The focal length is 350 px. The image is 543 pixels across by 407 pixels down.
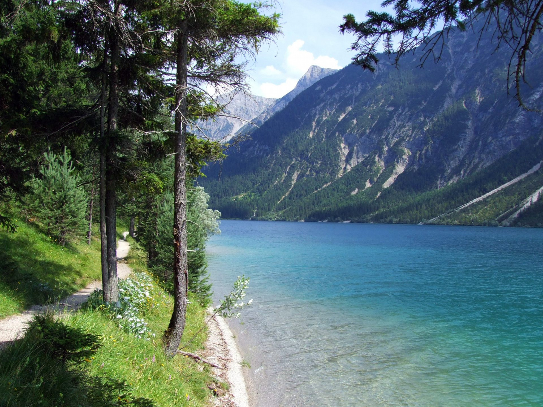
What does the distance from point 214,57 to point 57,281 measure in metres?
11.4

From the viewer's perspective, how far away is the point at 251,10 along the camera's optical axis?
345 inches

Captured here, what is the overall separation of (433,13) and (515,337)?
17.3 meters

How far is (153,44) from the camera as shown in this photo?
10.7m

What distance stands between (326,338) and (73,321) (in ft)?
36.3

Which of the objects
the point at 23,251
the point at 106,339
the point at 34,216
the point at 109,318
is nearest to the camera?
the point at 106,339

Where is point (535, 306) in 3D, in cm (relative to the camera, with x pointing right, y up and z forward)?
(1712, -672, 2255)

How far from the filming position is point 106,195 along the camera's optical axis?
10878 mm

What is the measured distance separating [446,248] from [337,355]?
5694 centimetres

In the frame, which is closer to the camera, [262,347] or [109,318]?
[109,318]

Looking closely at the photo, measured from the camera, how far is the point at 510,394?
10.9 m

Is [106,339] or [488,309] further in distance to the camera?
[488,309]

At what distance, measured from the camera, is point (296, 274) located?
1328 inches

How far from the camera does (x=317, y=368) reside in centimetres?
1229

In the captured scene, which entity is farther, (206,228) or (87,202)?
(206,228)

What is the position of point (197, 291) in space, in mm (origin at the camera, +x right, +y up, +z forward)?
(-3528, -4220, 17067)

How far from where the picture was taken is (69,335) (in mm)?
5509

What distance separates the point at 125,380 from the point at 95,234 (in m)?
29.3

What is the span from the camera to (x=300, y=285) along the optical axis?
2841 cm

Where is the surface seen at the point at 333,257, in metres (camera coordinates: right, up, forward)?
(8.56, -7.49, 48.76)

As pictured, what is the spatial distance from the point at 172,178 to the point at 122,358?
1614 centimetres

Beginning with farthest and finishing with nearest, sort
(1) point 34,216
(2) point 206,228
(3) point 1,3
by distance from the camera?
(2) point 206,228 → (1) point 34,216 → (3) point 1,3

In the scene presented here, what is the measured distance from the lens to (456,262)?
1733 inches
